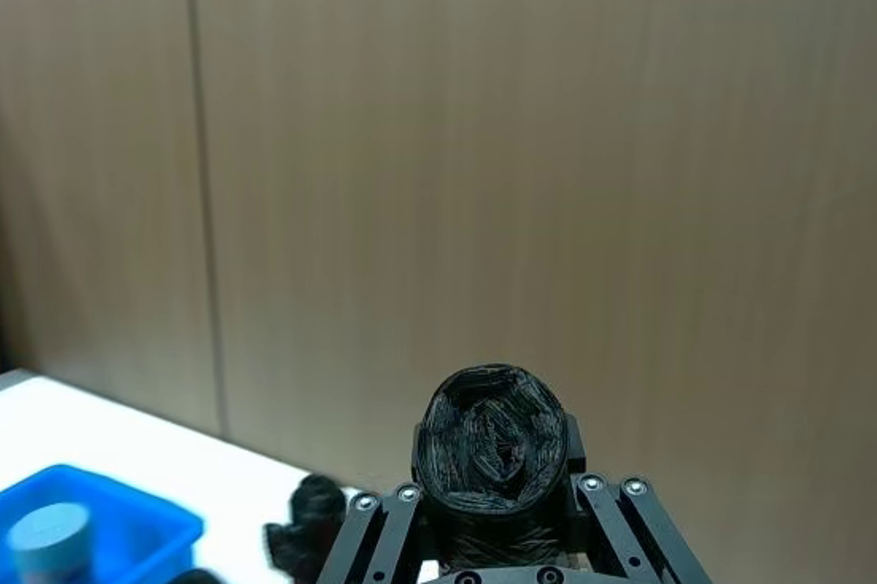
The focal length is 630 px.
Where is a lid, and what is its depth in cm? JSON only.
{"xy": [51, 540], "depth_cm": 44.6}
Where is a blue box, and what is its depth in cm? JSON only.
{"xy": [143, 535], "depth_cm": 51.2}
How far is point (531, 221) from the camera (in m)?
0.51
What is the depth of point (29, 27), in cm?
71.1
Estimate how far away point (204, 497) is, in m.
0.63
